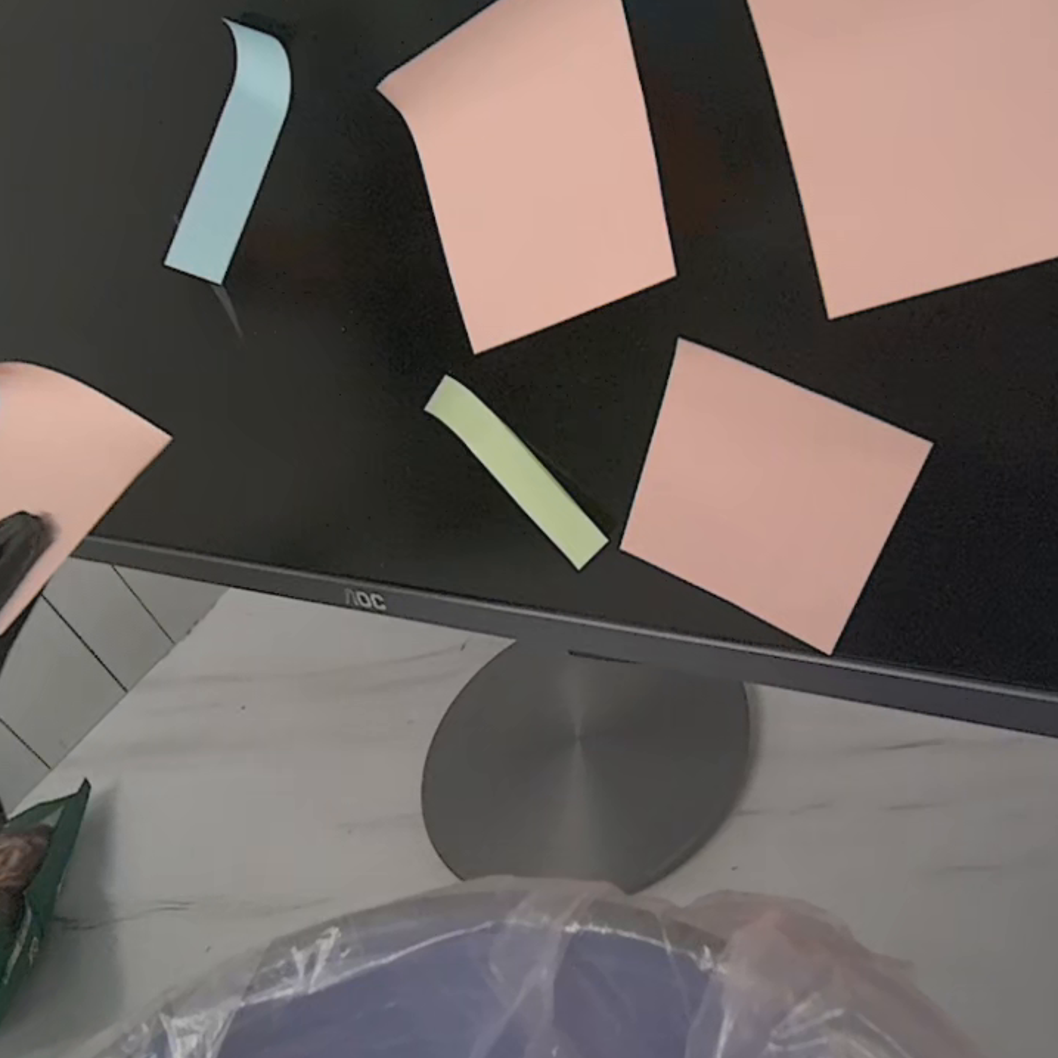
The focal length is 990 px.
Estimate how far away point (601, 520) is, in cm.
34.5
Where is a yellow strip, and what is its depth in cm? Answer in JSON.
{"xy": [452, 403], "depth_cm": 34.5}
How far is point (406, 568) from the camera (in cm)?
40.8
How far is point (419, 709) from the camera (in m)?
0.67
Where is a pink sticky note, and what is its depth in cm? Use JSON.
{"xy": [953, 28], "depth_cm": 21.5}
